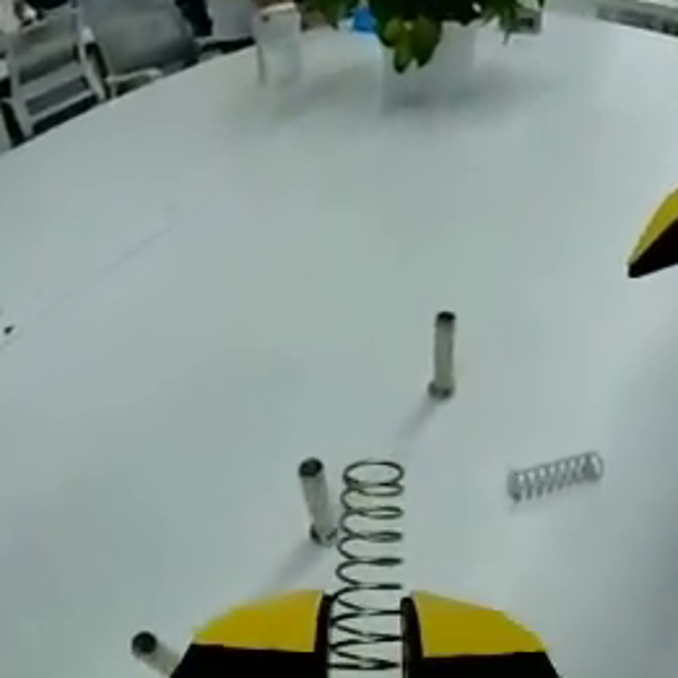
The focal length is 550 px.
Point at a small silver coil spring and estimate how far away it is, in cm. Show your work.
Location: (370, 593)
Opposite edges: (339, 564), (402, 565)
Size in pixels = sqrt((402 - 339)^2 + (565 - 564)^2) = 63 px
Real size ≈ 3.0 cm
Distance = focal length * real size / size in pixels = 550 * 3.0 / 63 = 26.2 cm
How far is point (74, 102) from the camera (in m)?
2.427
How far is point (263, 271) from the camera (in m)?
0.442
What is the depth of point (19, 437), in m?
0.318
